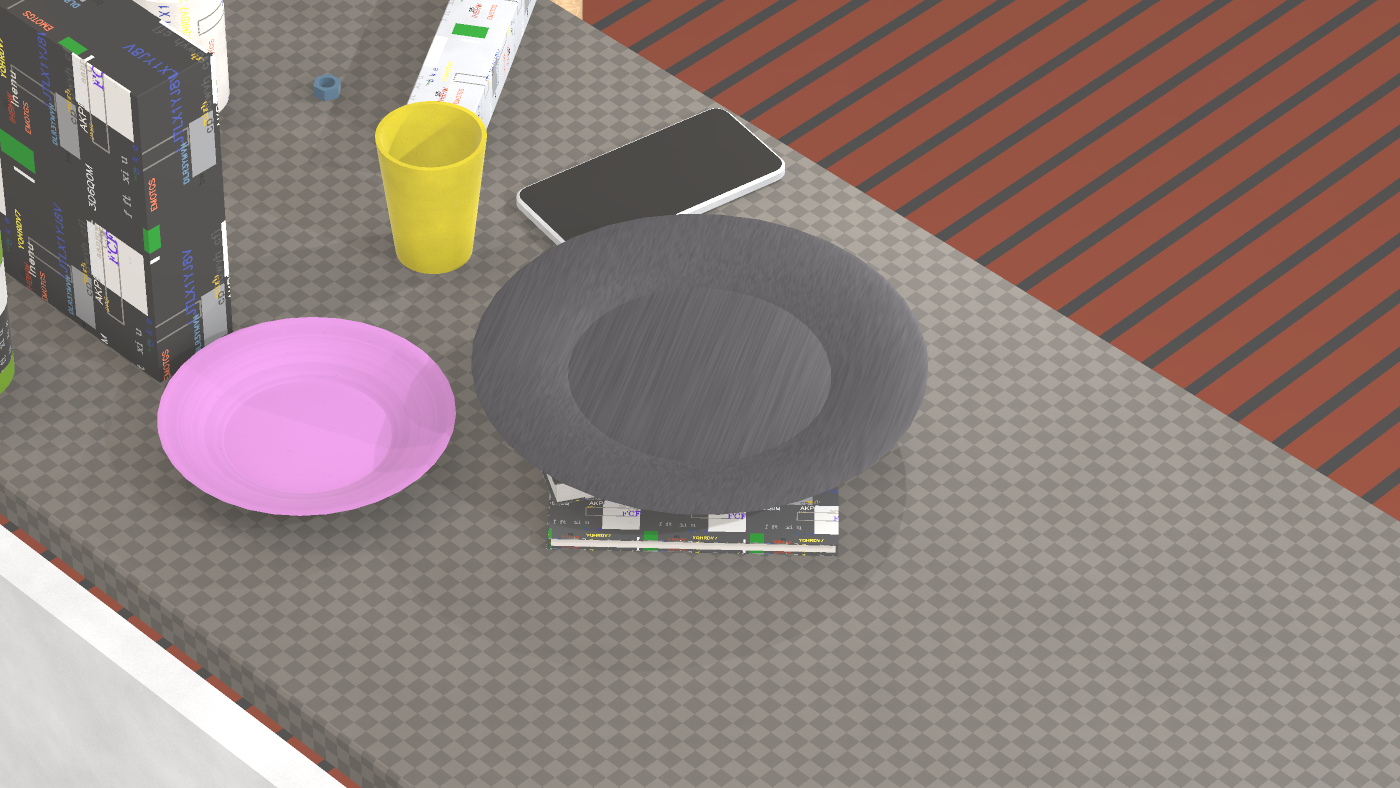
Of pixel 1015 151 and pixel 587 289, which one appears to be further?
pixel 1015 151

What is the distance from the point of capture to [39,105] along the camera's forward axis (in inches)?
108.48

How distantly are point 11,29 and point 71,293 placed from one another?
0.601 feet

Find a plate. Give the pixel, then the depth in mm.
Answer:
[699, 364], 2788 mm

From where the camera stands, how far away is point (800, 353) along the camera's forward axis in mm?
2797

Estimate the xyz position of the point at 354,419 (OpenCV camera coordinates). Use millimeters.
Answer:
(-204, 15, 2786)

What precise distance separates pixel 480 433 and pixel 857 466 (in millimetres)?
233

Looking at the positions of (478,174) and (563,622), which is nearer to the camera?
(563,622)

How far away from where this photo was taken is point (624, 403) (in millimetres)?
2761

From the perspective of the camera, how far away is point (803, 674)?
2639 millimetres

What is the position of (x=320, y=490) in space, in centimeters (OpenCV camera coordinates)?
(-22.0, 5.6, 273.9)

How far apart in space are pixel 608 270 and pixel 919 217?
45.72 inches

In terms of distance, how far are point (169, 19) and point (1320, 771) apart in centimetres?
87.0

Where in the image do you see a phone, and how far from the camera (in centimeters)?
[654, 177], 295.3 centimeters

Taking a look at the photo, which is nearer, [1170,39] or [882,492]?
[882,492]

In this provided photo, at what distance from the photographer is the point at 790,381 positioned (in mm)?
2778

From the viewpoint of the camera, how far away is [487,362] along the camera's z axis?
277.0 cm

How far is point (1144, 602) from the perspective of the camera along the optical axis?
2.686 meters

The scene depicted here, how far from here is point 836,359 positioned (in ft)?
9.157
